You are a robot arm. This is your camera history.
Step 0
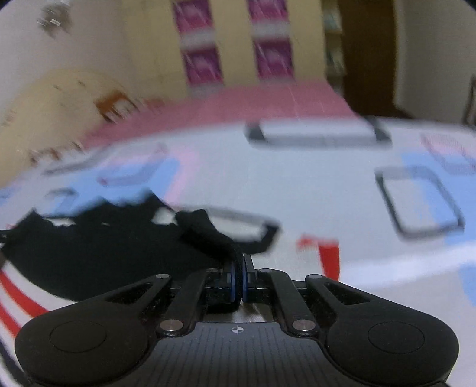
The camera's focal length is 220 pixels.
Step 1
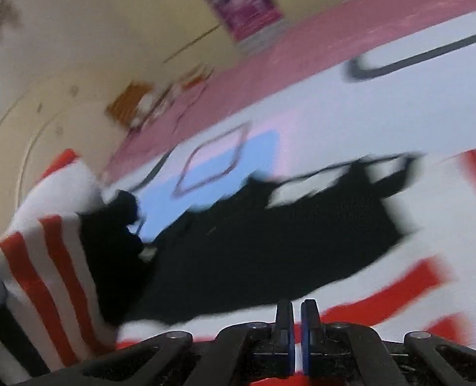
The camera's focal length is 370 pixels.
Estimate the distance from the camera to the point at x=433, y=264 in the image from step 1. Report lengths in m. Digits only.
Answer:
0.174
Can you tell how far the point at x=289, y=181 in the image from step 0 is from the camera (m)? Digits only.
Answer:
0.254
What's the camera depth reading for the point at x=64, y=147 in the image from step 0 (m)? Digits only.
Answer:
1.181
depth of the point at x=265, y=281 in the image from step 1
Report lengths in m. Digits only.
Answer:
0.244
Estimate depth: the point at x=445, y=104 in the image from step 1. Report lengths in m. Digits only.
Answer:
0.274
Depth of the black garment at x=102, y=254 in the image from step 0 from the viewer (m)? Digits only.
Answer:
0.194
